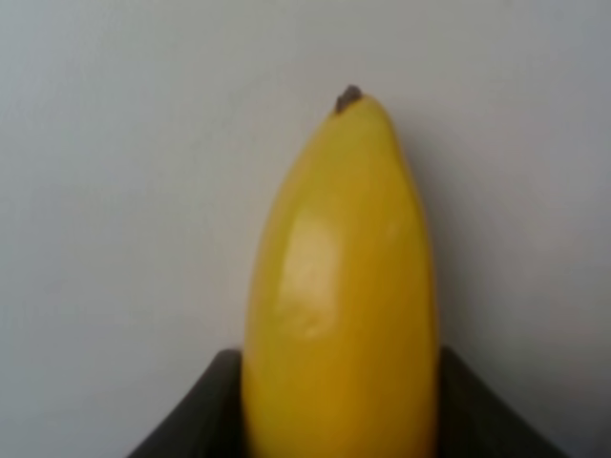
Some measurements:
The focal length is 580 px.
**Quick one: depth of point x=466, y=234? Report lengths in cm.**
12.4 cm

**what depth is point x=223, y=111 at
Report lengths in cm.**
11.3 cm

**Estimate the distance between the camera and point x=497, y=266. Report lengths in cm.**
12.7 cm

**Determine whether point x=386, y=169 is located at a distance greater than 4.6 cm from the camera. (Y/N)**
Y

**Report the depth value at point x=102, y=248. Report lengths in cm.**
11.5 cm

**Taking depth into account, what's the distance between point x=79, y=175 and point x=497, y=266? Report lengths in cm.**
8.8 cm

**Estimate how far from the lens point x=563, y=88 is. Report lengths in cm.**
12.1 cm

